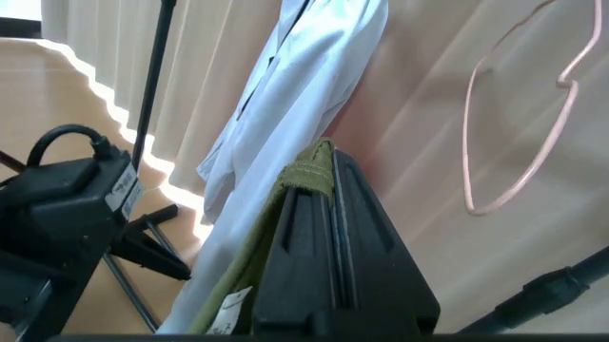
<question>How far off is pixel <582, 309> from whoever took this picture? Tell me briefly.</question>
<answer>Around 21 in.</answer>
<question>Looking at this photo, is pixel <33, 89> or pixel <343, 131> farther from where the picture was taken? Tell me briefly.</question>
<answer>Probably pixel <33, 89>.</answer>
<question>quick check: pixel <42, 51> or pixel <422, 135> closer to cam? Tell me briefly.</question>
<answer>The nearer one is pixel <422, 135>.</answer>
<question>Who is nearer to the camera, pixel <495, 324> or pixel <554, 321>? Tell me briefly.</question>
<answer>Should be pixel <495, 324>.</answer>
